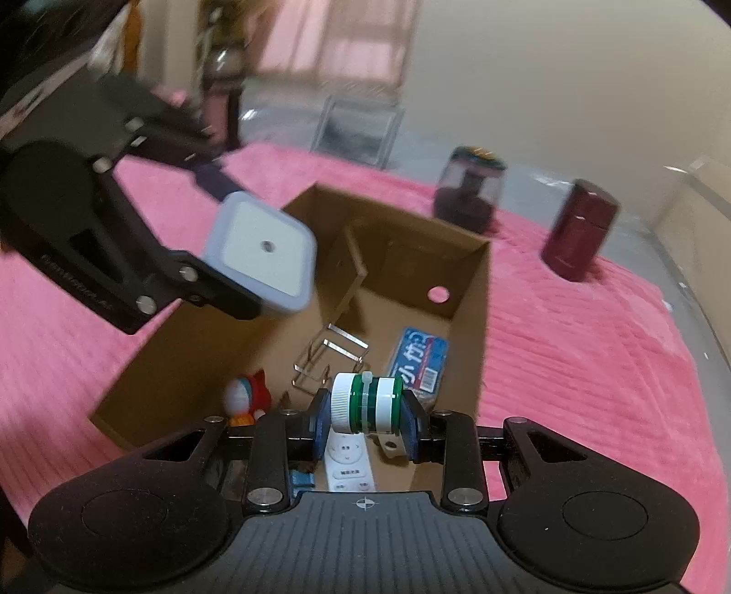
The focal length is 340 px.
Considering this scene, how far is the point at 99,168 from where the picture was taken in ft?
0.329

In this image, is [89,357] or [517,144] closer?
[89,357]

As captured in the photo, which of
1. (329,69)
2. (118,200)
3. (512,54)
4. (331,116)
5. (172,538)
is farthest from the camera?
(329,69)

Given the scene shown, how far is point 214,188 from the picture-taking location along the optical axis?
177 mm

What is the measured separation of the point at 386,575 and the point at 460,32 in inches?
56.81

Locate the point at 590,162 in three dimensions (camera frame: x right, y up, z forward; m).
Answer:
(0.896, 0.600, 1.036)

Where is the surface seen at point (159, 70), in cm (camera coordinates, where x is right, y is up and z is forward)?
(-118.1, 141.9, 134.1)

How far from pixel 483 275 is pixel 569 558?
32.1 cm

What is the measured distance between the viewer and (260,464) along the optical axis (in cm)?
6.7

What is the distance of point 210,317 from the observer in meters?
0.257

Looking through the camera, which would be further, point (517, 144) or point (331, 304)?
point (517, 144)

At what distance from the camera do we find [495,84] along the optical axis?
1.005 m

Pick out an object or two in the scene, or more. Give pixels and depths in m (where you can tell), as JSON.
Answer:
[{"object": "small green-and-white jar", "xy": [367, 405], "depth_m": 0.133}, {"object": "dark red canister", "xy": [580, 238], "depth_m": 0.545}, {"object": "pink blanket", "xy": [571, 357], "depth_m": 0.426}, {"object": "box", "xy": [470, 293]}, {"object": "white remote", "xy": [349, 462], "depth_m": 0.274}, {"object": "blue packet", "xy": [418, 359], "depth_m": 0.343}]

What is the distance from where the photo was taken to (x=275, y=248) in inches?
7.18

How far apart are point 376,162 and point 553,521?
0.865 metres

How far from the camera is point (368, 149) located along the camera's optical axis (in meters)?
0.804

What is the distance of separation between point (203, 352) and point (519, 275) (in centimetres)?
50.7

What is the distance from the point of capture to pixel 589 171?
41.71 inches
